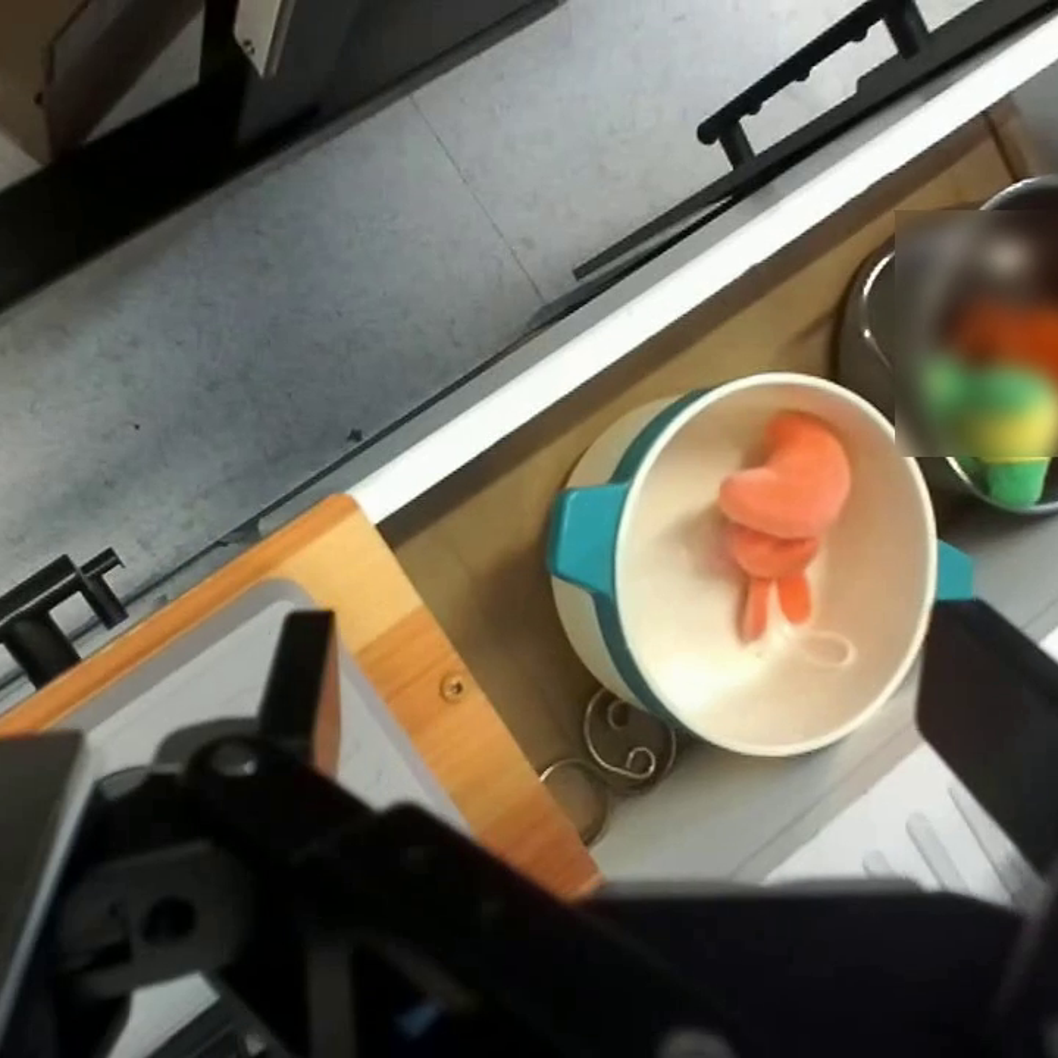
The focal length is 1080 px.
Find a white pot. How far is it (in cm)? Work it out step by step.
Pixel: (685, 589)
Opposite edges: (559, 616), (934, 527)
Apparent size = sqrt((934 - 559)^2 + (616 - 527)^2) = 385 px
Real size: about 13.8 cm
Depth = focal length * real size / apparent size = 1080 * 13.8 / 385 = 38.7 cm
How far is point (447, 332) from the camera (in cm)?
87.9
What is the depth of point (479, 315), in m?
0.89
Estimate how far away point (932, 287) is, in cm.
39.6
